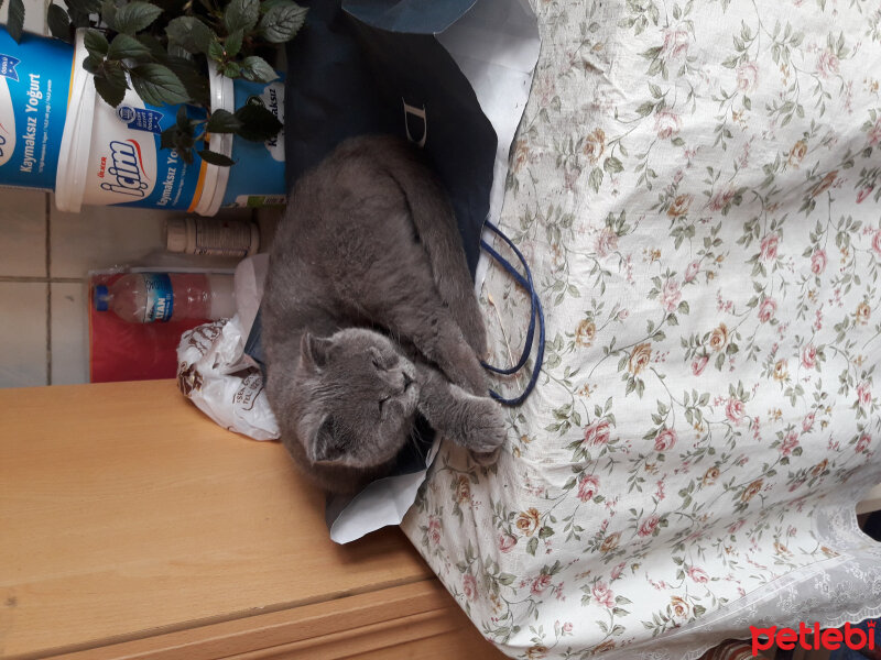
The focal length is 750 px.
Which is larger when measured along its greatest length, the white jar at (211, 237) or the plastic water bottle at (167, 297)? -> The plastic water bottle
Looking at the picture, what's the actual width of the gray cat at (371, 318), in millimeters? -> 222 millimeters
Please work out how wide the plastic water bottle at (167, 297) is. Report lengths in millimeters. -> 67 millimeters
open gripper how much for the white jar at (211, 237), in millimeters? -> 54 millimeters
How far into the scene is the crumpled plastic bag at (228, 363), counting from the camera, in millimeters? -> 1001 millimeters
I'm curious how long the crumpled plastic bag at (228, 363) is. Report lengths in millimeters. -> 221 millimeters
